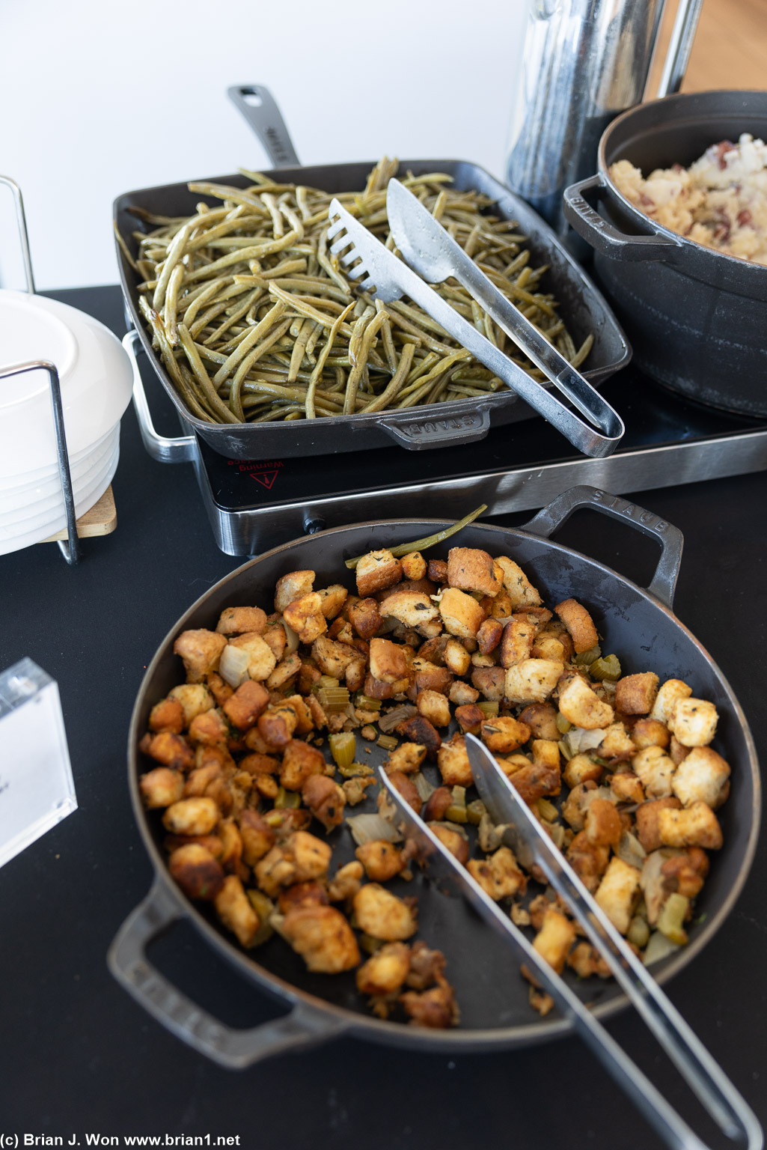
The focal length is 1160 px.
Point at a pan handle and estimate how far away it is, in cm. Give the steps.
Position in the image: (192, 1014)
Endpoints: (114, 941), (302, 1049)
Size in pixels = sqrt((302 - 114)^2 + (1049 - 941)^2) = 217 px
Physical size ≈ 9.3 cm
Depth = focal length * physical size / size in pixels = 1160 * 9.3 / 217 = 49.7 cm
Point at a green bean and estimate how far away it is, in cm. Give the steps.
Position in the image: (428, 540)
Endpoints: (349, 570), (486, 508)
Size in pixels = sqrt((486 - 349)^2 + (570 - 508)^2) = 150 px
Physical size ≈ 9.2 cm
Depth = focal length * physical size / size in pixels = 1160 * 9.2 / 150 = 71.1 cm
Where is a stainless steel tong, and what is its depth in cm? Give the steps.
Position in the image: (464, 269)
Endpoints: (332, 201), (617, 442)
Size in pixels = sqrt((617 - 332)^2 + (442 - 201)^2) = 373 px
Physical size ≈ 24.3 cm
Depth = focal length * physical size / size in pixels = 1160 * 24.3 / 373 = 75.6 cm
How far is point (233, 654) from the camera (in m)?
0.652
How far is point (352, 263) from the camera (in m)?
0.819
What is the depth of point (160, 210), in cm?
91.7
